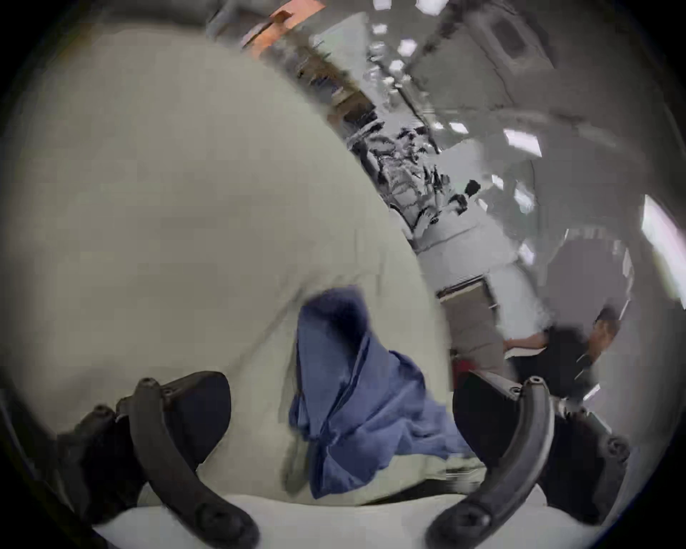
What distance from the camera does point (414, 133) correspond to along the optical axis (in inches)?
113.07

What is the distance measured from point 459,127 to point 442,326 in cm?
742.9

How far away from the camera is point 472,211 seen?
343.1cm

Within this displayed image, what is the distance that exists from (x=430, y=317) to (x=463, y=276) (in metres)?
2.52

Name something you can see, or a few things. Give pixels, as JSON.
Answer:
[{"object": "shirt", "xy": [356, 400]}]

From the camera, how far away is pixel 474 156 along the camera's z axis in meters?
4.39

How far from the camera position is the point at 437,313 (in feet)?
3.33

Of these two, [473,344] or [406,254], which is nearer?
[406,254]

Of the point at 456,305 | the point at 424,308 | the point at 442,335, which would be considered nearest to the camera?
the point at 424,308

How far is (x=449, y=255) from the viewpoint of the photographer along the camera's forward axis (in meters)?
3.17

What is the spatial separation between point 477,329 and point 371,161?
3.24m

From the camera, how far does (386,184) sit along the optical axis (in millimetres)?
4562

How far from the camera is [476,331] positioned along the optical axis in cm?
111.3

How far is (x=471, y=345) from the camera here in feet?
3.50

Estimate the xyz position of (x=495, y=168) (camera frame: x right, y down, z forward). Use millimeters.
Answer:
(4473, -3167, 4348)

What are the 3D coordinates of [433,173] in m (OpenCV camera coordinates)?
(1.137, -1.281, 2.188)

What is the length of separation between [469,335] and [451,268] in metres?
2.15

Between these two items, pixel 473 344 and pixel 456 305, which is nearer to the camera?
pixel 473 344
